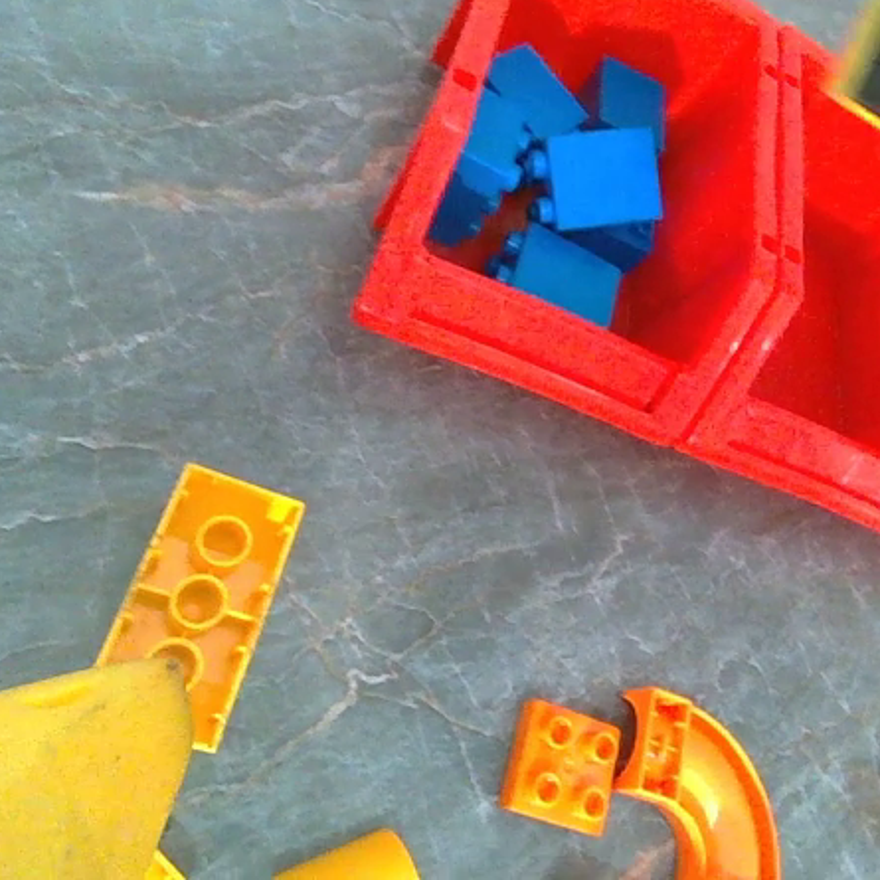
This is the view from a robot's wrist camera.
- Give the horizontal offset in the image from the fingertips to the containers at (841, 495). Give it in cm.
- It comes to 10.7cm to the right.
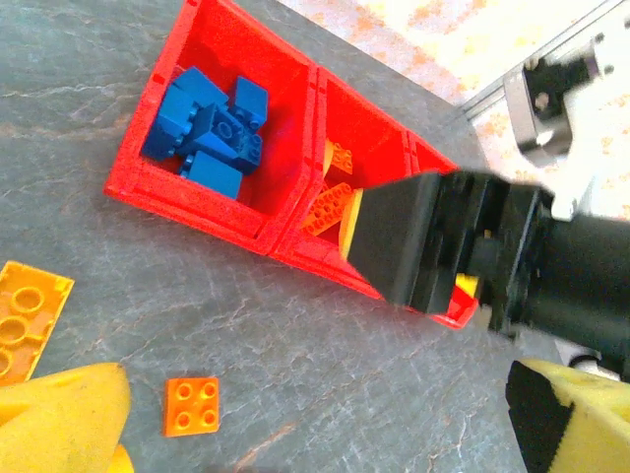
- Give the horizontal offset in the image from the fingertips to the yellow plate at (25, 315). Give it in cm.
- It comes to 14.6cm to the left.
